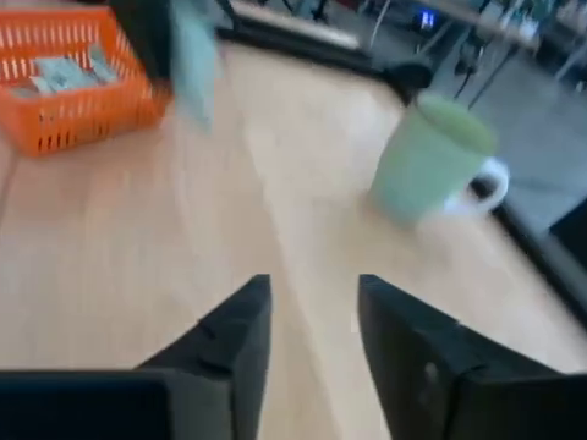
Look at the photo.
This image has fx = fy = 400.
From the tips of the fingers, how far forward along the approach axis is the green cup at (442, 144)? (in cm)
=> 23.7
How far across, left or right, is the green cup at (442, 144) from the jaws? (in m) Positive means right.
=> +0.128
